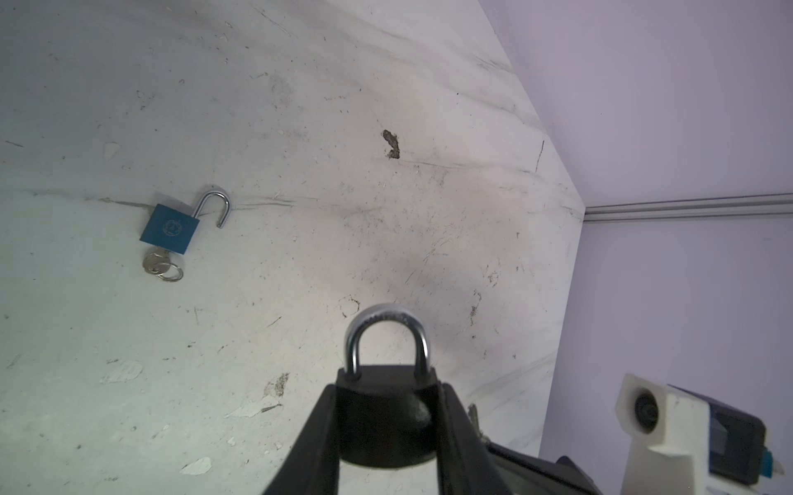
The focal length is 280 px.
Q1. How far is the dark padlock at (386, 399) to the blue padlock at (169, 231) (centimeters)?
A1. Roughly 18 cm.

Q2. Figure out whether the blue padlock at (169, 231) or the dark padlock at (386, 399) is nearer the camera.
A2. The dark padlock.

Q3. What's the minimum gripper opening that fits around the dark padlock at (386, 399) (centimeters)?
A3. Roughly 3 cm.

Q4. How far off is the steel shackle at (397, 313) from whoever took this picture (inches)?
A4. Roughly 3 in.

